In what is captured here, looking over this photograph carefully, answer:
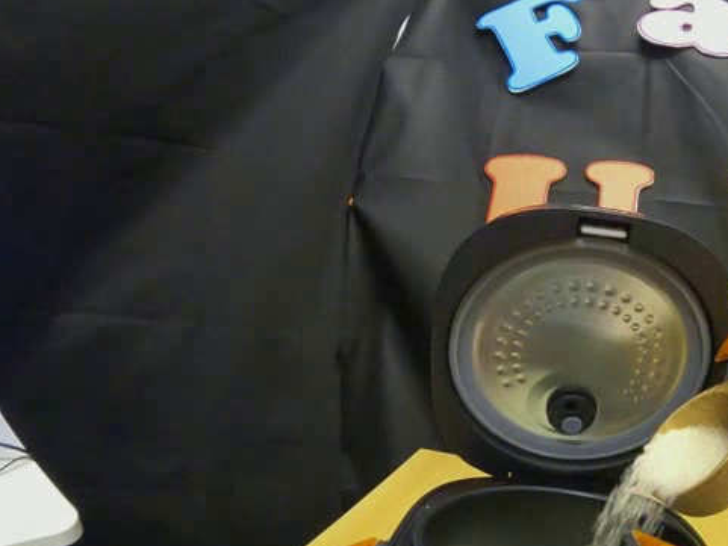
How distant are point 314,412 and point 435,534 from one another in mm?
695

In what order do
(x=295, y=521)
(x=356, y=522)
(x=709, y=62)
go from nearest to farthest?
(x=356, y=522), (x=709, y=62), (x=295, y=521)

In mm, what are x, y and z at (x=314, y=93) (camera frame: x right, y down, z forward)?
(-127, -418, 934)

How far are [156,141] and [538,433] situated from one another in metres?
0.76

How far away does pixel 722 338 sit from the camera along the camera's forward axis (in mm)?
244

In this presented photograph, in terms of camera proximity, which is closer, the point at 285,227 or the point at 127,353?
the point at 127,353

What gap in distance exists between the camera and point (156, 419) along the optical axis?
29.11 inches

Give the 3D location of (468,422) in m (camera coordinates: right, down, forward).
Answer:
(0.074, 0.125, 0.331)

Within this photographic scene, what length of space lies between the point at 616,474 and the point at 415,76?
100.0 cm

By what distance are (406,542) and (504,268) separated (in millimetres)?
201

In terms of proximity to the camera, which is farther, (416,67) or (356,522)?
(416,67)

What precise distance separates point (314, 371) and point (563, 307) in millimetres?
700

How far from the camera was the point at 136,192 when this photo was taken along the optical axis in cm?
73.1

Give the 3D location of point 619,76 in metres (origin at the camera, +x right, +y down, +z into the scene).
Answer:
(0.458, -0.467, 0.785)

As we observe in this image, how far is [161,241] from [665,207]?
844mm

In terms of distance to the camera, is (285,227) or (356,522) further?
(285,227)

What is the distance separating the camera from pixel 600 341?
0.974 feet

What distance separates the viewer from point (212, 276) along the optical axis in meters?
0.82

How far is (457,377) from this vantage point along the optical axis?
329 mm

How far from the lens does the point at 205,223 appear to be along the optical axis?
0.81 meters

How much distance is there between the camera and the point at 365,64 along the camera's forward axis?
3.315 ft

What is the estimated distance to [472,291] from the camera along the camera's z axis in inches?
12.19

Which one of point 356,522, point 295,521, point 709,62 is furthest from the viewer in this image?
point 295,521
